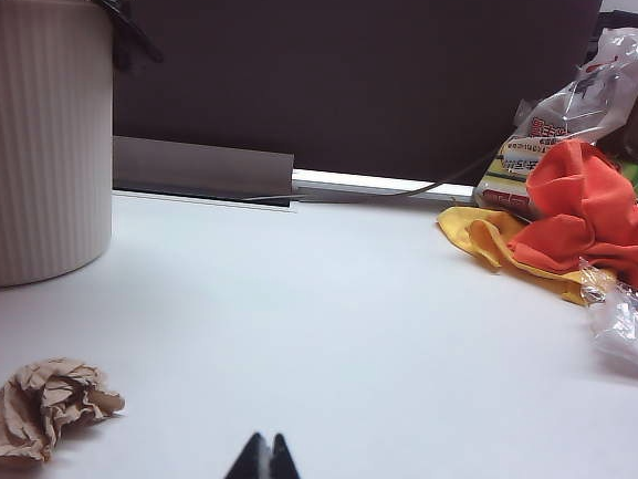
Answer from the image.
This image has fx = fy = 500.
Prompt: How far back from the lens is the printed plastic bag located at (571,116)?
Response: 26.6 inches

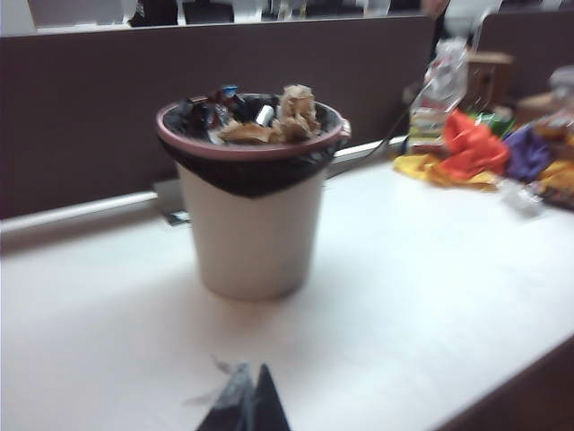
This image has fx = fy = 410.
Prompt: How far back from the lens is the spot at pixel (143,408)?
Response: 18.0 inches

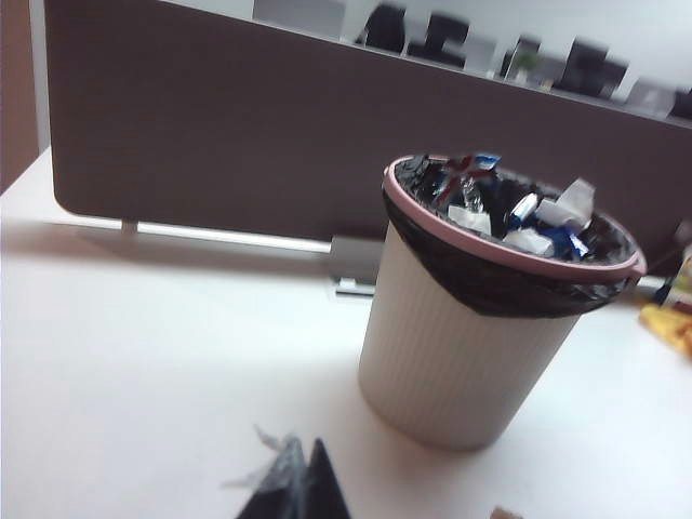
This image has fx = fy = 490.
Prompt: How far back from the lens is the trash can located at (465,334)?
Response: 17.7 inches

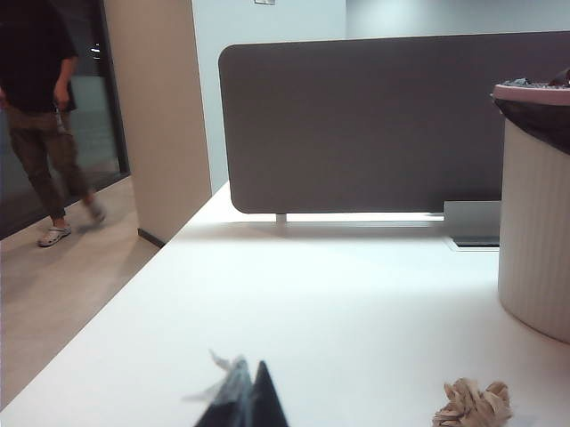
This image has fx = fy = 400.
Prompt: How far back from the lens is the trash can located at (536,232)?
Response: 16.8 inches

